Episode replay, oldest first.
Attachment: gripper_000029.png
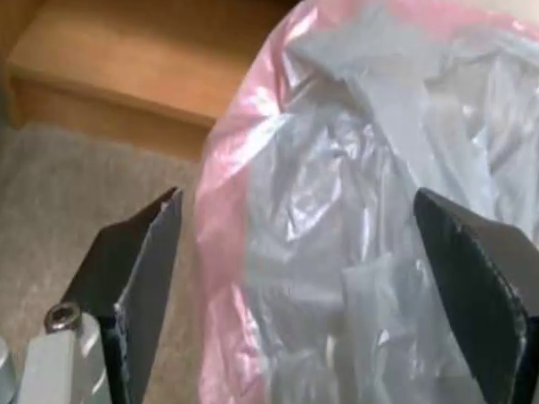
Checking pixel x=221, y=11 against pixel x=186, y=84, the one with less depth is pixel x=186, y=84.
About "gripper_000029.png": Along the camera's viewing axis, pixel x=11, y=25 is 0.426 m out.
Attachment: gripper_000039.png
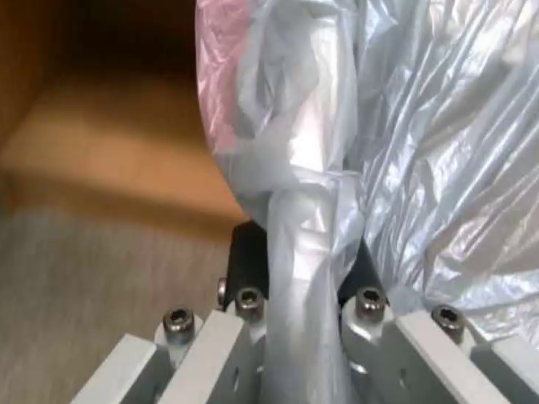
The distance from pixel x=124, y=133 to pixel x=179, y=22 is 0.215 m.
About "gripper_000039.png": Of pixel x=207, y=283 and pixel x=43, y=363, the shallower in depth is pixel x=43, y=363.
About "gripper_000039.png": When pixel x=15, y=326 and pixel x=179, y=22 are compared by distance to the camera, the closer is pixel x=15, y=326.
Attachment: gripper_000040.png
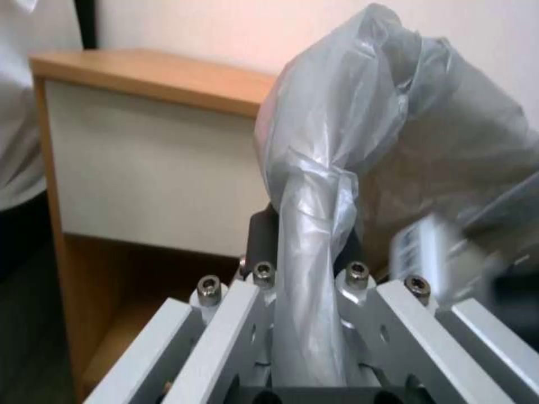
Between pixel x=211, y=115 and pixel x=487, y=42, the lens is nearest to pixel x=211, y=115.
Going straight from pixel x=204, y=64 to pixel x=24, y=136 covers 0.306 m.
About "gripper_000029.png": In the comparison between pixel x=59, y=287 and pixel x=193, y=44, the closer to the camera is pixel x=59, y=287.
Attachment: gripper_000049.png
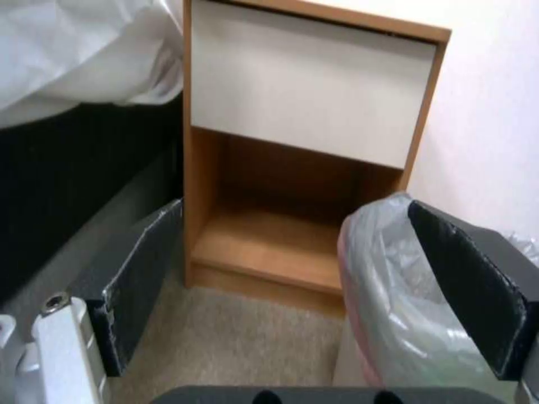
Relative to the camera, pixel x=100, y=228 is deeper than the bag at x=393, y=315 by 0.214 m.
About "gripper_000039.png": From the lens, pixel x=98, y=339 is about 0.376 m away.
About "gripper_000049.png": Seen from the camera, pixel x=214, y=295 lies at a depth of 0.577 m.
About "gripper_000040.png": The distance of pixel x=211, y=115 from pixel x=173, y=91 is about 0.043 m.
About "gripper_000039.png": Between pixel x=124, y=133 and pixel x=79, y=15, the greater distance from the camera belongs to pixel x=79, y=15.
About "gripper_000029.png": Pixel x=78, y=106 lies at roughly 0.453 m from the camera.
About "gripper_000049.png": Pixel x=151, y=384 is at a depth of 0.435 m.
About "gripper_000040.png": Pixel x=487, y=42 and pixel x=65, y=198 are 0.828 m apart.
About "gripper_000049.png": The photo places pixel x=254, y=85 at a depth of 0.422 m.
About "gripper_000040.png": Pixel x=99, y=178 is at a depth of 0.322 m.
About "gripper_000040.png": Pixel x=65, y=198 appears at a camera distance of 0.330 m.
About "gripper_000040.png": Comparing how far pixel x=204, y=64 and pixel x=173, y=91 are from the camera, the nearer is pixel x=173, y=91.
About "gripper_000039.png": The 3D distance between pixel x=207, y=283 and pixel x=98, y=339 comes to 0.133 m.
